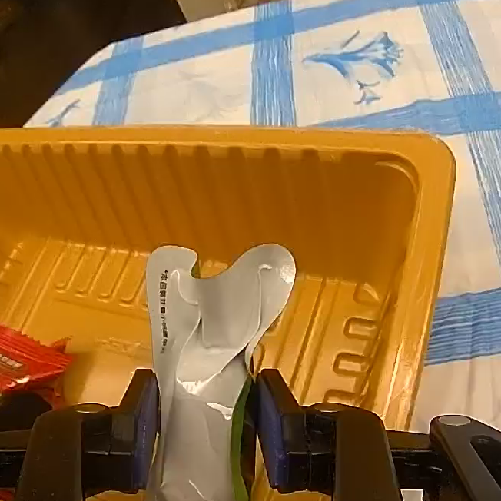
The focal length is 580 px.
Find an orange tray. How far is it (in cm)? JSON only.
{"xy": [34, 231], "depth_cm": 32.9}
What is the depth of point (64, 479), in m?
0.073
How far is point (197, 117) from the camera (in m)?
0.343
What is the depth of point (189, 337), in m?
0.136
